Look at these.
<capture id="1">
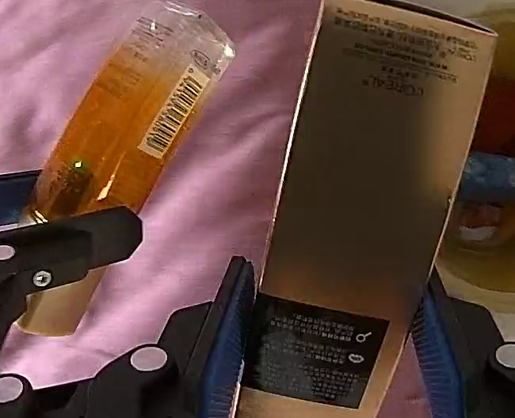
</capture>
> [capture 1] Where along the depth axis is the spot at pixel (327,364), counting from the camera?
About 110 mm.
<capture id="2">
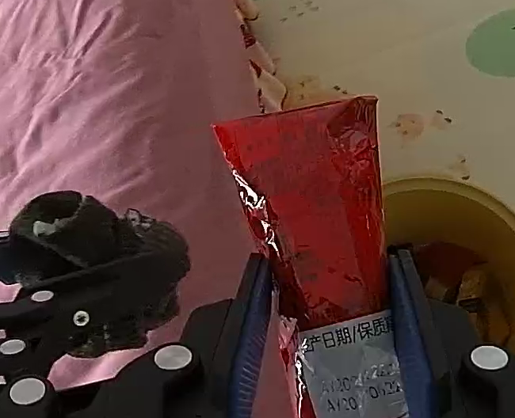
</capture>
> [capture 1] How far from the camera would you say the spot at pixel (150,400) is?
Looks like 76 mm.
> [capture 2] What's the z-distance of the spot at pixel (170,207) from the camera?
About 359 mm from the camera.
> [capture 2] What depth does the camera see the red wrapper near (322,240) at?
116 mm or so.
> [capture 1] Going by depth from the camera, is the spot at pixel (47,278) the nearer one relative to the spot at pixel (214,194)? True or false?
true
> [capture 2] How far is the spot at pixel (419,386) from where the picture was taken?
Somewhere near 82 mm.
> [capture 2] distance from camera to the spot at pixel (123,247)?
Depth: 170 mm.
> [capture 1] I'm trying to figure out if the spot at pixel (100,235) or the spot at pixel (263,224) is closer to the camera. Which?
The spot at pixel (100,235), by the look of it.
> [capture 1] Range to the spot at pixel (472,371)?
Somewhere near 75 mm.
